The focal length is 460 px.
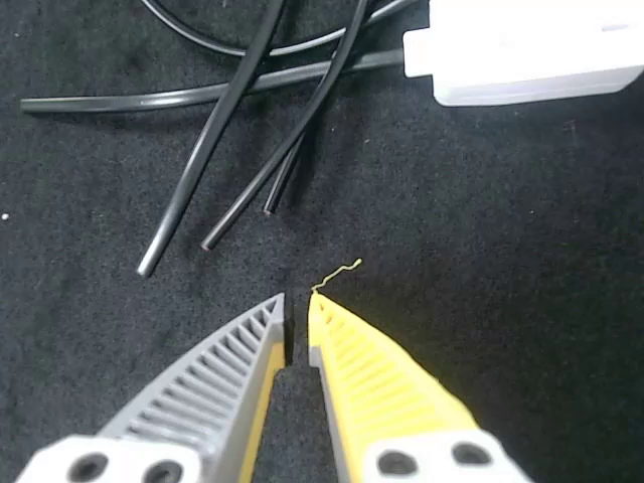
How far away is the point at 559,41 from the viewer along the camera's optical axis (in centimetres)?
10.9

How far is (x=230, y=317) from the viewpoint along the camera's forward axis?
0.141 m

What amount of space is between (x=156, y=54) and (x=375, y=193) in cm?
8.6

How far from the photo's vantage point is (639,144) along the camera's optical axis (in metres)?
0.123

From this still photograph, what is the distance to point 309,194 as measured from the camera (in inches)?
5.46

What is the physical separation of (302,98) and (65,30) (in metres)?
0.089

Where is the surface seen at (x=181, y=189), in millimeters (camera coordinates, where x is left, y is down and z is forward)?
(39, -14, 138)

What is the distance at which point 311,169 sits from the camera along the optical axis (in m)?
0.139

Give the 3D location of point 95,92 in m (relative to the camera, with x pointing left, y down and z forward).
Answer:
(0.073, -0.049, 0.156)

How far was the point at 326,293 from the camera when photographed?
0.136 meters

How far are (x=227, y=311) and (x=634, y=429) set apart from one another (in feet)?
0.381

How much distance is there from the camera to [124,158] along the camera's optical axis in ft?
0.498

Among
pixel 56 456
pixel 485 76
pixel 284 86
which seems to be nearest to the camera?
pixel 56 456

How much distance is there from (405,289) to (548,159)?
0.053 meters

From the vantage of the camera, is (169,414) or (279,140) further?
(279,140)

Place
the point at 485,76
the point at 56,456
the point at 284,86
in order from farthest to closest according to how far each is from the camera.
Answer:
1. the point at 284,86
2. the point at 485,76
3. the point at 56,456

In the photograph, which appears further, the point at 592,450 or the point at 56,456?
the point at 592,450

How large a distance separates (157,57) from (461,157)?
0.336 ft

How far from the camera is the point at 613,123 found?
0.124 metres

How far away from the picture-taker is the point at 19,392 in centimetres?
15.3

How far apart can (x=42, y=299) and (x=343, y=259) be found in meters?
0.102

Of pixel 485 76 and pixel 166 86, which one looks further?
pixel 166 86

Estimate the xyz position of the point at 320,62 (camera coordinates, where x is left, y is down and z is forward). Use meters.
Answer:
(-0.003, -0.052, 0.138)
